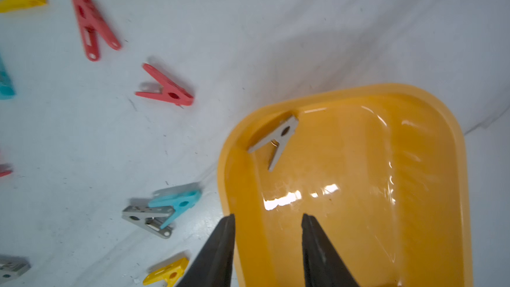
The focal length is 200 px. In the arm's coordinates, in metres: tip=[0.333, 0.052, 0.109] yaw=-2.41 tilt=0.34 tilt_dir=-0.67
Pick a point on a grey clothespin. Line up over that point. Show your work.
Grey clothespin: pixel (280, 136)
Going straight down, the gripper lands at: (276, 158)
Error right in the picture: about 0.004 m
Error up in the picture: about 0.022 m
Picture right, in the arm's axes = (cos(yaw), sin(yaw)) = (cos(-2.41), sin(-2.41)) = (-0.744, -0.668)
Picture up, in the arm's axes = (-sin(yaw), cos(yaw)) = (0.668, -0.744)
Move = error right * picture right + error up * picture up = 0.004 * (-0.744, -0.668) + 0.022 * (0.668, -0.744) = (0.012, -0.019) m
Target = tip + move = (0.333, 0.052) + (0.012, -0.019) = (0.345, 0.033) m
Length of the move = sqrt(0.012^2 + (-0.019)^2) = 0.022 m
Lined up before the move (within 0.02 m)? 0.022 >= 0.02, so no
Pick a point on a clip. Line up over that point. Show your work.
Clip: pixel (171, 272)
Going straight down, the gripper lands at: (276, 158)
Error right in the picture: about -0.114 m
Error up in the picture: about -0.125 m
Picture right, in the arm's axes = (cos(yaw), sin(yaw)) = (cos(-2.41), sin(-2.41)) = (-0.744, -0.668)
Picture up, in the arm's axes = (-sin(yaw), cos(yaw)) = (0.668, -0.744)
Move = error right * picture right + error up * picture up = -0.114 * (-0.744, -0.668) + (-0.125) * (0.668, -0.744) = (0.001, 0.169) m
Target = tip + move = (0.333, 0.052) + (0.001, 0.169) = (0.334, 0.221) m
Length of the move = sqrt(0.001^2 + 0.169^2) = 0.169 m
Lined up before the move (within 0.02 m)? 0.169 >= 0.02, so no
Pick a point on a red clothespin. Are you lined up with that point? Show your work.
Red clothespin: pixel (91, 21)
Going straight down, the gripper lands at: (276, 158)
Error right in the picture: about -0.172 m
Error up in the picture: about 0.118 m
Picture right, in the arm's axes = (cos(yaw), sin(yaw)) = (cos(-2.41), sin(-2.41)) = (-0.744, -0.668)
Picture up, in the arm's axes = (-sin(yaw), cos(yaw)) = (0.668, -0.744)
Move = error right * picture right + error up * picture up = -0.172 * (-0.744, -0.668) + 0.118 * (0.668, -0.744) = (0.207, 0.027) m
Target = tip + move = (0.333, 0.052) + (0.207, 0.027) = (0.540, 0.079) m
Length of the move = sqrt(0.207^2 + 0.027^2) = 0.209 m
Lined up (within 0.02 m)? 0.209 >= 0.02, so no
